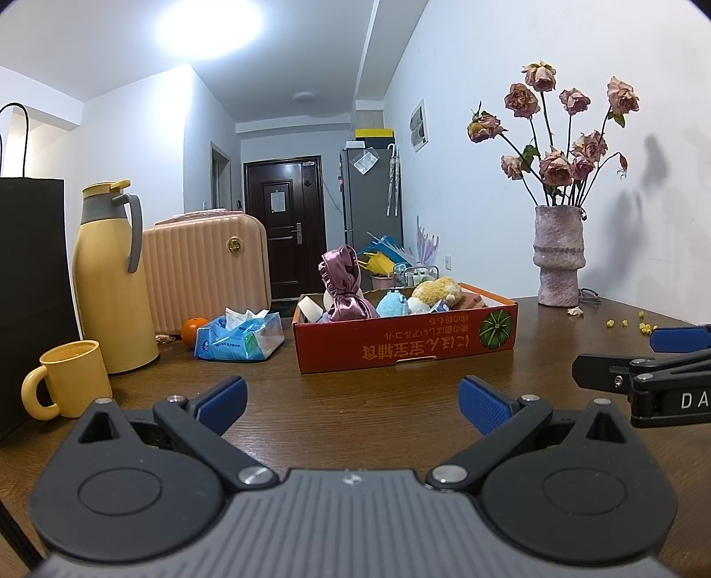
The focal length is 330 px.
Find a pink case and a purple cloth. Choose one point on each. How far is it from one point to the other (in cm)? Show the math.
Pink case: at (205, 263), depth ≈ 60.1 cm
Purple cloth: at (339, 270), depth ≈ 43.9 cm
Difference across the image ≈ 27.0 cm
Depth difference = 60.1 − 43.9 = 16.2 cm
Distance = √(difference across the image² + depth difference²) = √(27.0² + 16.2²) = 31.5 cm
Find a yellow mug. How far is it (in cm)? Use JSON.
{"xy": [72, 370], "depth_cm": 28.6}
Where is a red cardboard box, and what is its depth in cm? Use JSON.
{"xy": [381, 342], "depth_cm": 44.3}
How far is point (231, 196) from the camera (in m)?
4.090
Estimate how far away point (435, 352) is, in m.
0.457
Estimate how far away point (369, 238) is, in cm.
322.3
